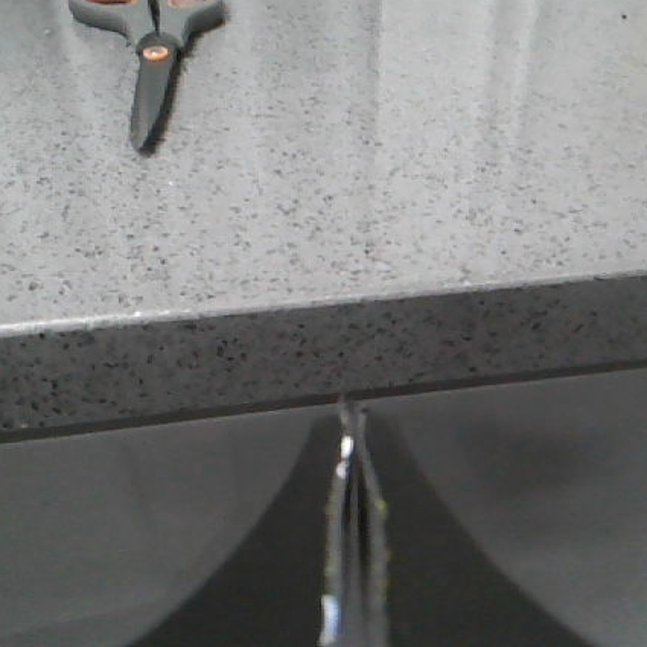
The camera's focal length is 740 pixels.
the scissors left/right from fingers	0.09 metres left
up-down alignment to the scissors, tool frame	0.06 metres up
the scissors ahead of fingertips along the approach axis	0.31 metres
